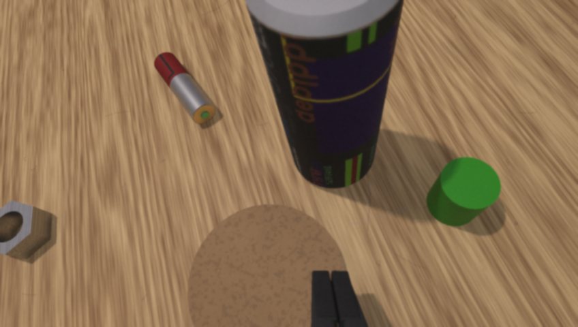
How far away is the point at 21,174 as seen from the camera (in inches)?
10.11

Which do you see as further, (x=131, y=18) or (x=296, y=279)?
(x=131, y=18)

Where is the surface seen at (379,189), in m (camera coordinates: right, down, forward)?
(0.056, 0.016, 0.213)

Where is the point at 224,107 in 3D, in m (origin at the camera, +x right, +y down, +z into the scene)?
(-0.048, -0.042, 0.256)

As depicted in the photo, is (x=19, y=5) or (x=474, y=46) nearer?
(x=474, y=46)

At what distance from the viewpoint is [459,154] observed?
0.215 meters

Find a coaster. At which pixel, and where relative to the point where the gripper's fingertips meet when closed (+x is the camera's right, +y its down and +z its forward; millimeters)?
(260, 269), offset (-36, 8, 38)

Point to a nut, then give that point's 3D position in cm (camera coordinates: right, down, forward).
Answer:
[29,232], at (-16.3, 4.3, 21.5)

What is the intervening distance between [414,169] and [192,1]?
245 mm

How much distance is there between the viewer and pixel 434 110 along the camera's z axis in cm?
23.0

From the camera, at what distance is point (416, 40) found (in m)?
0.257

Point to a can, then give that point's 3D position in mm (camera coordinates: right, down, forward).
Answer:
(328, 79), at (14, -29, 117)

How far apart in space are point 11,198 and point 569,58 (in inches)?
15.86

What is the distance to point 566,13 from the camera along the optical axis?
0.248m

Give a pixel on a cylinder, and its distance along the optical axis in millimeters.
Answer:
[463,191], 172 millimeters

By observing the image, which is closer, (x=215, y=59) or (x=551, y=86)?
(x=551, y=86)

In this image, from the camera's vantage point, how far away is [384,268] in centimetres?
19.3

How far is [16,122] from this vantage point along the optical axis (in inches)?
11.01

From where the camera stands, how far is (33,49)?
12.40 inches

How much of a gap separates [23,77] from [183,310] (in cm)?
25.6

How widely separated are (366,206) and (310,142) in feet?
0.228

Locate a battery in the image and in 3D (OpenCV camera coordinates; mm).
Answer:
(185,88), at (-74, -54, 246)
